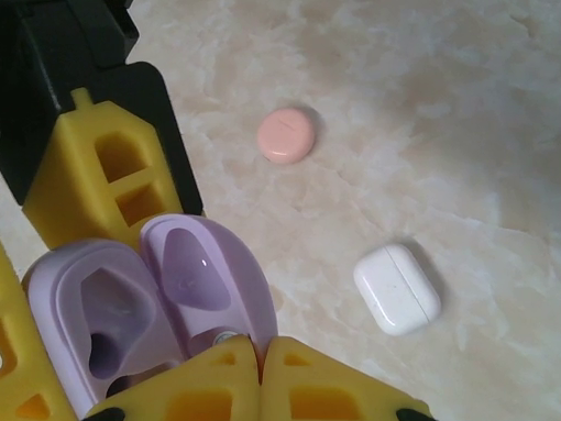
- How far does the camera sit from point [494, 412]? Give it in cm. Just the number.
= 27.9
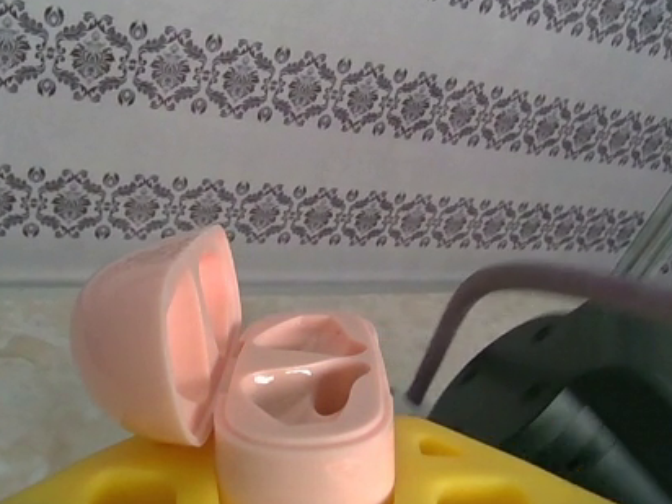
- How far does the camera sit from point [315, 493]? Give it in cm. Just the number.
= 6.5
